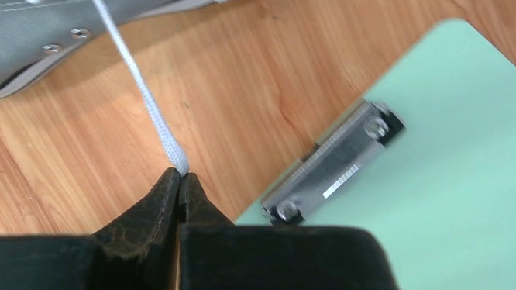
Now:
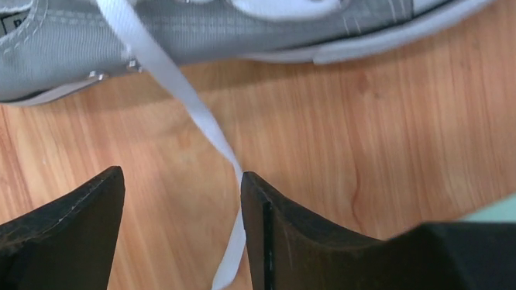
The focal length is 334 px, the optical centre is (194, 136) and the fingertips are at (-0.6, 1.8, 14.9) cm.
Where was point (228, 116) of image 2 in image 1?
[168, 64]
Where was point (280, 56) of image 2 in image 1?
[188, 3]
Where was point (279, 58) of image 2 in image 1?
[188, 4]
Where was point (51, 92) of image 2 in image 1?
[21, 77]
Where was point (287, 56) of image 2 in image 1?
[194, 1]
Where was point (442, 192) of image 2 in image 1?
[342, 80]
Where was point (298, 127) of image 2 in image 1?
[223, 59]
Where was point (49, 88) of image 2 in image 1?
[17, 68]
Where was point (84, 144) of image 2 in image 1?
[59, 120]
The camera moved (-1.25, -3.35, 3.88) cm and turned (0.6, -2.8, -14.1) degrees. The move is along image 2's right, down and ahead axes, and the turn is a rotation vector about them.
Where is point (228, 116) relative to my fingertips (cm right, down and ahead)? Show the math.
In image 1: (168, 64)
Lens distortion: small
Without the rotation = (168, 64) rotated by (-0.6, 2.8, 14.1) degrees = (202, 66)
Parallax in y = 66 - 116 = -50 px
Pixels from centre = 66 - 136 = -70 px
Depth = (focal length * move down - pixels from centre * move ahead) / parallax = (334 * (-3.35) - (-70) * 3.88) / (-50) = (-1118.9 - (-271.6)) / (-50) = -847.3 / (-50) = 16.9 cm
Right of the camera = (x - centre x) * depth / focal length = (228 - 194) * 16.9 / 334 = 1.7 cm
Down from the camera = (y - centre y) * depth / focal length = (116 - 136) * 16.9 / 334 = -1.0 cm
Offset = (right, down, depth) - fingertips = (1.7, -1.0, 16.9) - (-0.6, 1.8, 14.9) = (2.3, -2.8, 2.0) cm
Would the fingertips close on that exact spot? no
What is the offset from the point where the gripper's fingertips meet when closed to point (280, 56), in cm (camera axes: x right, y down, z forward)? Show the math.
In image 1: (188, 3)
Lens distortion: small
Without the rotation = (188, 3) rotated by (-0.6, 2.8, 14.1) degrees = (236, 11)
Parallax in y = 11 - 56 = -45 px
Pixels from centre = 11 - 136 = -125 px
Depth = (focal length * move down - pixels from centre * move ahead) / parallax = (334 * (-3.35) - (-125) * 3.88) / (-45) = (-1118.9 - (-485)) / (-45) = -633.9 / (-45) = 14.1 cm
Right of the camera = (x - centre x) * depth / focal length = (280 - 194) * 14.1 / 334 = 3.6 cm
Down from the camera = (y - centre y) * depth / focal length = (56 - 136) * 14.1 / 334 = -3.4 cm
Offset = (right, down, depth) - fingertips = (3.6, -3.4, 14.1) - (-0.6, 1.8, 14.9) = (4.2, -5.2, -0.8) cm
Would the fingertips close on that exact spot? no
